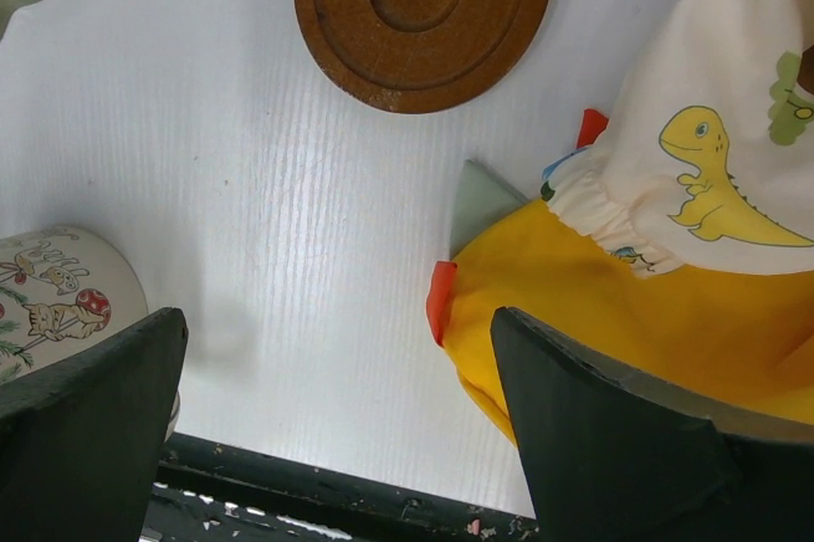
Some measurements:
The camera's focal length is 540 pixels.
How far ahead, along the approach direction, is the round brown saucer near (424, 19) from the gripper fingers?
14 cm.
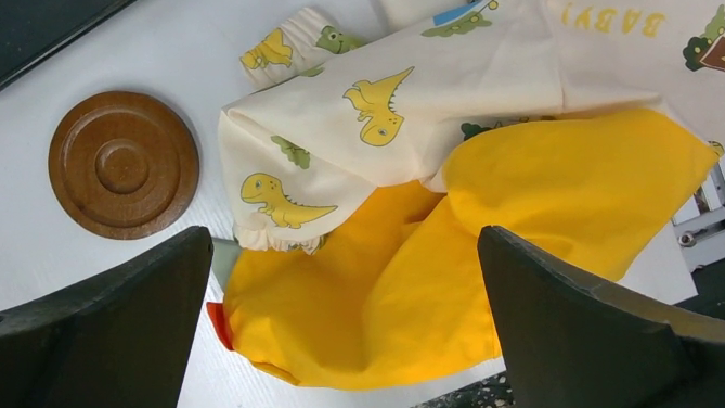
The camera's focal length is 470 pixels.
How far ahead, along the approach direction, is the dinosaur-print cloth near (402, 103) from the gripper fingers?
11 cm.
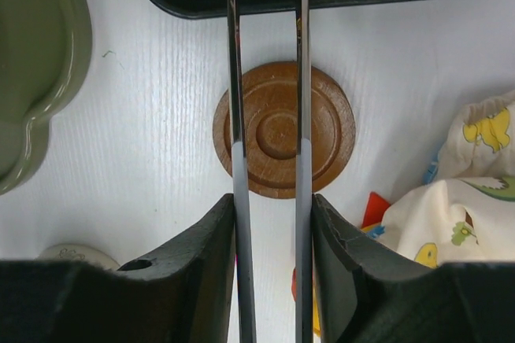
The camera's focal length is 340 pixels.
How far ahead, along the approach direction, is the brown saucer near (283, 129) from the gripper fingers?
10 cm.
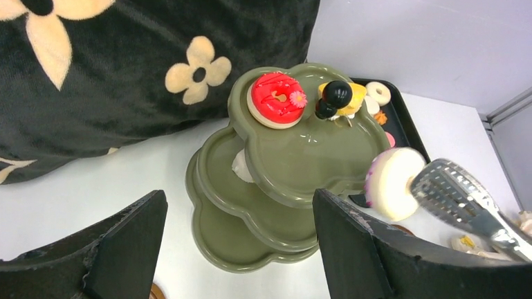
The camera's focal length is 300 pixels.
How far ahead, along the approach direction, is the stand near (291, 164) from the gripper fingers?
12 cm.
